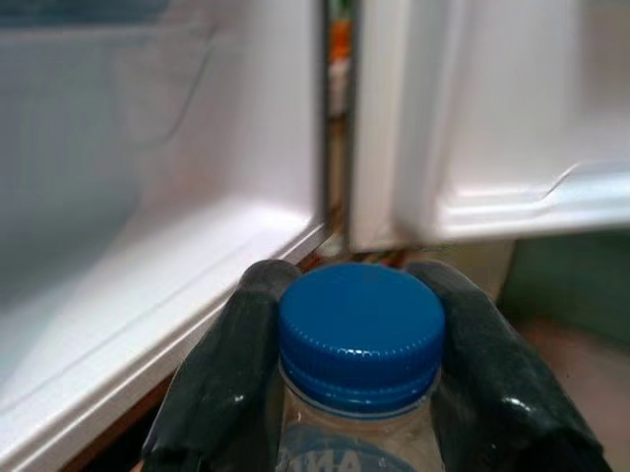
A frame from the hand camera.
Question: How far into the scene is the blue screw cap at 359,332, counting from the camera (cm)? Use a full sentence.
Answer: The z-distance from the camera to the blue screw cap at 359,332 is 6.4 cm.

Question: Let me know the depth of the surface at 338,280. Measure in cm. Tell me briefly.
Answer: The surface at 338,280 sits 7.7 cm from the camera.

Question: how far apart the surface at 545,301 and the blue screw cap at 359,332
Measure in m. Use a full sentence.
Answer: As the crow flies, the surface at 545,301 to the blue screw cap at 359,332 is 0.948 m.

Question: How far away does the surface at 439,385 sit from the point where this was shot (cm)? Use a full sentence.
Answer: Looking through the camera, the surface at 439,385 is about 7.0 cm away.

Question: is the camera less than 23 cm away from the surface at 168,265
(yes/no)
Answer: no

